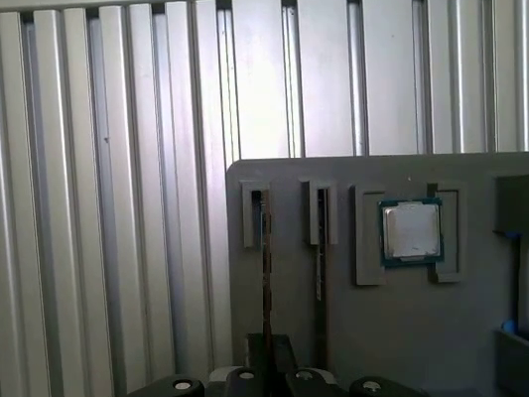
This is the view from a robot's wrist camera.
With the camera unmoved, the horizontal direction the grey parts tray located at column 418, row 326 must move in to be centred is left.
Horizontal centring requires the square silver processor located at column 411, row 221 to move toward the left.
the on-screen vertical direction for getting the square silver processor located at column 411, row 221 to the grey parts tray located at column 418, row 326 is down
